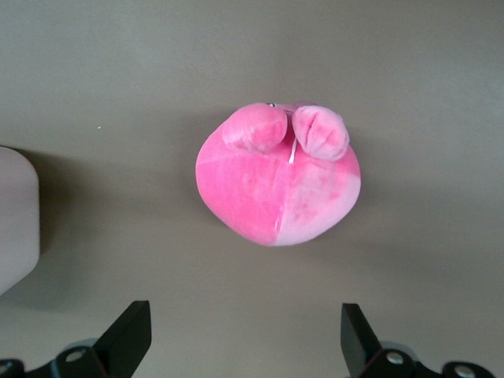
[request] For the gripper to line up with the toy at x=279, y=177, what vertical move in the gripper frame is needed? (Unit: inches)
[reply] up 2.2
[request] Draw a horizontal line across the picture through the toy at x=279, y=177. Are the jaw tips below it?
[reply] yes
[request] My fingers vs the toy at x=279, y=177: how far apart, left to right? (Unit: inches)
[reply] right 0.8
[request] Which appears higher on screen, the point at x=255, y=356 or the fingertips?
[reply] the fingertips
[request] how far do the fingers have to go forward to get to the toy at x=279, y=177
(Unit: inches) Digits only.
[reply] 5.9
